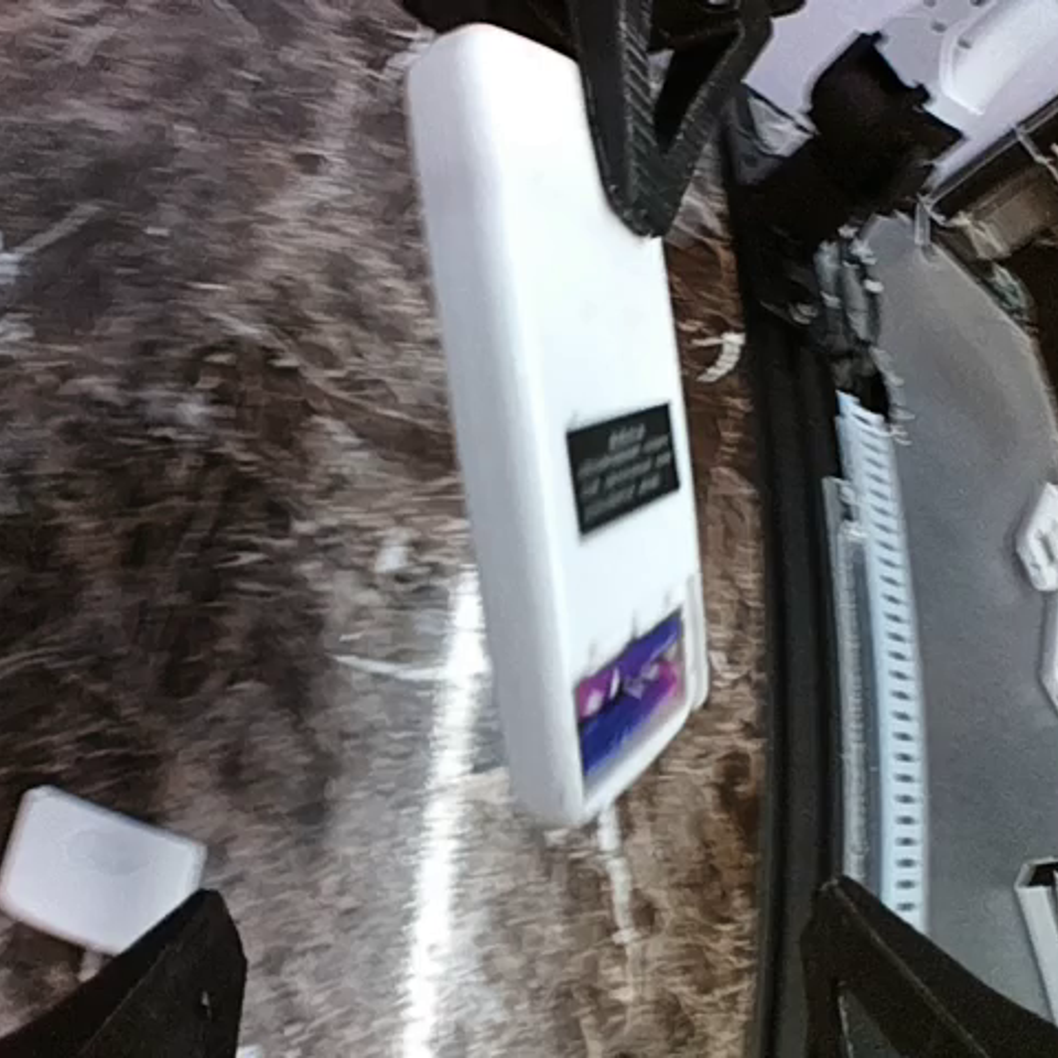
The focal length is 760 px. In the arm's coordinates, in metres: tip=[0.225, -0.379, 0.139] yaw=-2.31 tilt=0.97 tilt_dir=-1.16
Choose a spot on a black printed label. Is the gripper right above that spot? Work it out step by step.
Black printed label: pixel (622, 457)
Spot straight below the gripper: (298, 890)
Offset right in the picture ≈ 0.013 m
Offset up in the picture ≈ 0.072 m
Picture right, in the arm's axes = (cos(yaw), sin(yaw)) = (cos(-2.31), sin(-2.31)) = (-0.674, -0.739)
Picture up, in the arm's axes = (-sin(yaw), cos(yaw)) = (0.739, -0.674)
Move = offset right × picture right + offset up × picture up = 0.013 × (-0.674, -0.739) + 0.072 × (0.739, -0.674) = (0.044, -0.058) m
Target = tip + move = (0.225, -0.379) + (0.044, -0.058) = (0.269, -0.437) m
Distance to move = √(0.044² + (-0.058)²) = 0.073 m
Lined up (within 0.02 m)? 0.073 ≥ 0.02, so no
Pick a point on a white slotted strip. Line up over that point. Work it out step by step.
White slotted strip: pixel (867, 441)
Spot straight below the gripper: (298, 890)
Offset right in the picture ≈ 0.312 m
Offset up in the picture ≈ 0.233 m
Picture right, in the arm's axes = (cos(yaw), sin(yaw)) = (cos(-2.31), sin(-2.31)) = (-0.674, -0.739)
Picture up, in the arm's axes = (-sin(yaw), cos(yaw)) = (0.739, -0.674)
Move = offset right × picture right + offset up × picture up = 0.312 × (-0.674, -0.739) + 0.233 × (0.739, -0.674) = (-0.038, -0.388) m
Target = tip + move = (0.225, -0.379) + (-0.038, -0.388) = (0.187, -0.767) m
Distance to move = √((-0.038)² + (-0.388)²) = 0.390 m
Lined up before moving (within 0.02 m)? 0.390 ≥ 0.02, so no
